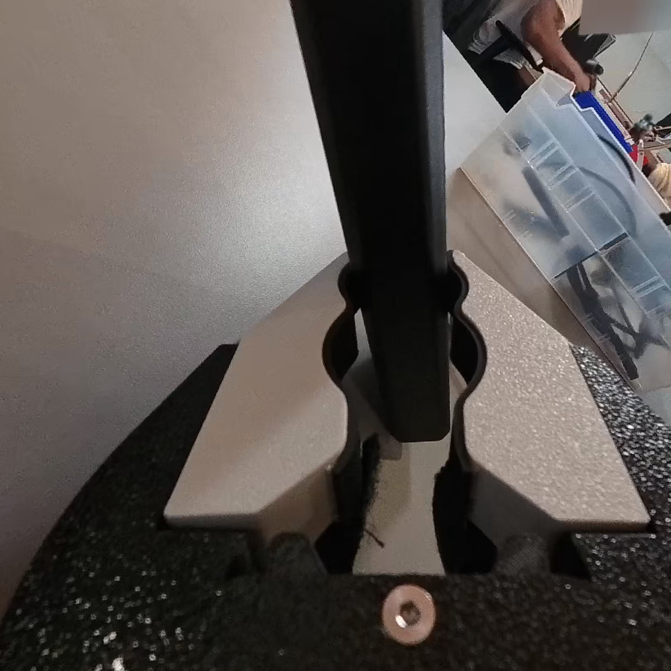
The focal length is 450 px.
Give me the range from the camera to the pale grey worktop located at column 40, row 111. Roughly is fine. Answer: 16 cm
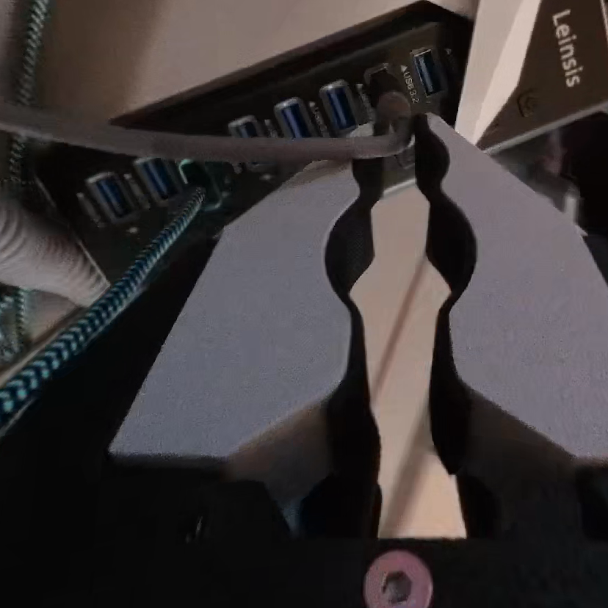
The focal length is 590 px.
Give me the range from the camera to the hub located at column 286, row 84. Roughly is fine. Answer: 16 cm
